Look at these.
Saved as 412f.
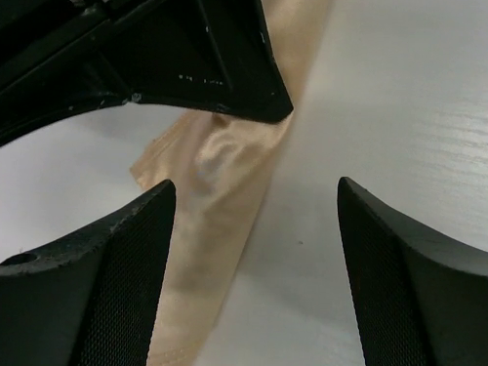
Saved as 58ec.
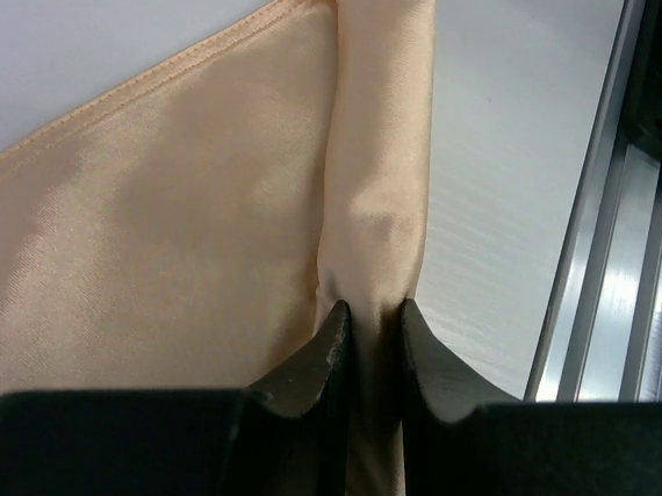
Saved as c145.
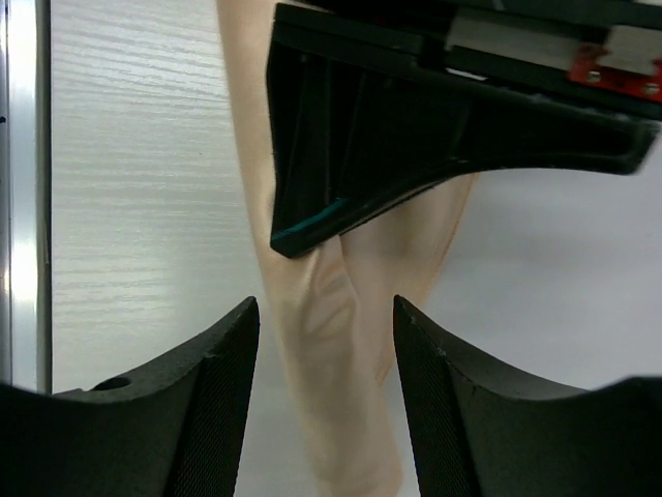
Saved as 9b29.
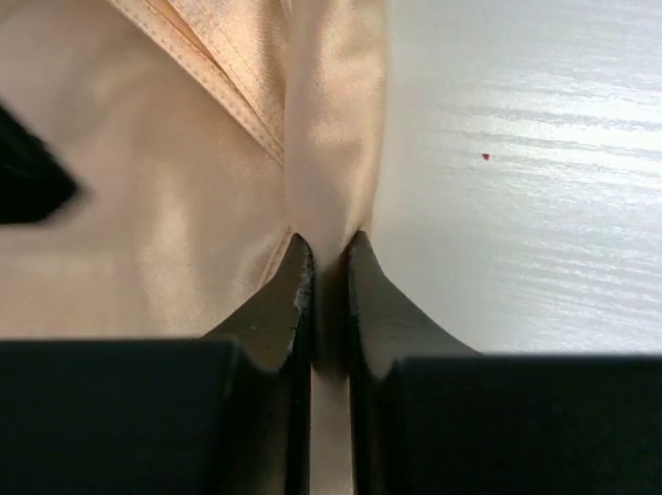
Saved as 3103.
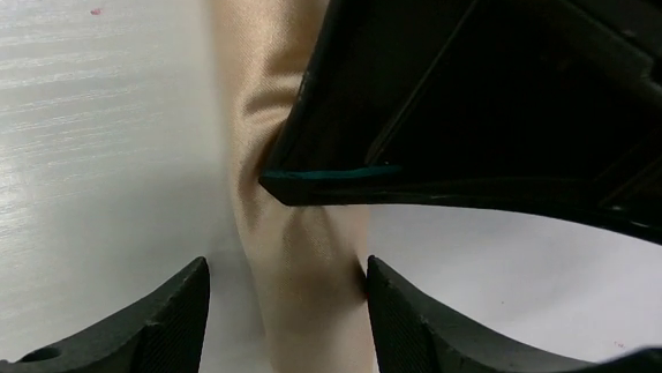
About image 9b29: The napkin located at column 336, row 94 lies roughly 43 millimetres from the fingertips.
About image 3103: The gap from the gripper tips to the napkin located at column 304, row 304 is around 15 millimetres.
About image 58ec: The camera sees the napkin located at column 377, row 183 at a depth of 153 millimetres.
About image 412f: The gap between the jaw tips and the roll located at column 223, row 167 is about 28 millimetres.
